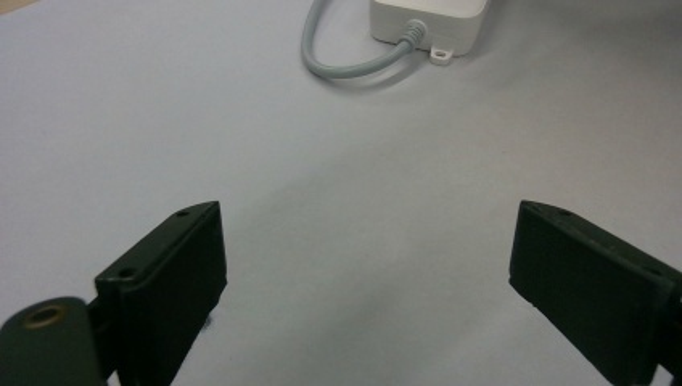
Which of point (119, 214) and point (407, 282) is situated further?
point (119, 214)

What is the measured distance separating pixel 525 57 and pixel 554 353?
175mm

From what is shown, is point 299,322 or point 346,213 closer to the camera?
point 299,322

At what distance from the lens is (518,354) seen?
13.9 cm

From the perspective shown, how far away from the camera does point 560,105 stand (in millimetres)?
199

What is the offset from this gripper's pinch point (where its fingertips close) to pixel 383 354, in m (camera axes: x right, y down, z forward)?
(0.008, 0.059, 0.030)

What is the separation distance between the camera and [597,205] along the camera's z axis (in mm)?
167

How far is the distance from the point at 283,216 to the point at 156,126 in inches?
4.41

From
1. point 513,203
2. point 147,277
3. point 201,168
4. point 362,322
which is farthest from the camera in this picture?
point 201,168

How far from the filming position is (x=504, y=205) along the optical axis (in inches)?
6.76

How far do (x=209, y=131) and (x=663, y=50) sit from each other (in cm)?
28.3

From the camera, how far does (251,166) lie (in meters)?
0.198

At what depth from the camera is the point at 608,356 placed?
0.069m

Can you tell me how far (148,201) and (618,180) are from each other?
0.246m

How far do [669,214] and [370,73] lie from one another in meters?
0.168

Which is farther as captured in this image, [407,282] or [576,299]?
[407,282]

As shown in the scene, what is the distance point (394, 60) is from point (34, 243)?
22.7 centimetres

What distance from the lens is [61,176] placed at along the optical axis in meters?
0.209

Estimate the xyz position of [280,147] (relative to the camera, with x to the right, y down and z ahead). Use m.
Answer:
(-0.035, -0.027, 0.203)

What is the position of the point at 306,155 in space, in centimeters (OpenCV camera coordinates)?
(-2.0, -2.2, 19.9)

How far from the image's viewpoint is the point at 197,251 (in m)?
0.080

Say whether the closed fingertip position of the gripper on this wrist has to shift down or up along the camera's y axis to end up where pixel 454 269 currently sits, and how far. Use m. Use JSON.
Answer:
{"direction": "down", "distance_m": 0.027}

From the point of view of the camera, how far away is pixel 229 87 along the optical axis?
0.766ft

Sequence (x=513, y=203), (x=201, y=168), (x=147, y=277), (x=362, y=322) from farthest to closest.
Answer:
(x=201, y=168)
(x=513, y=203)
(x=362, y=322)
(x=147, y=277)

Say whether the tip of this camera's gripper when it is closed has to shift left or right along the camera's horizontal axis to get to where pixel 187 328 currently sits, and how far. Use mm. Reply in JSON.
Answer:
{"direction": "left", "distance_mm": 43}

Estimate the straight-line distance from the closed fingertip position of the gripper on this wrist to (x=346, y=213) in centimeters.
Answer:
6.5

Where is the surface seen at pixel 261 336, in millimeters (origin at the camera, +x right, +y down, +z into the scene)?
(-35, 63, 152)
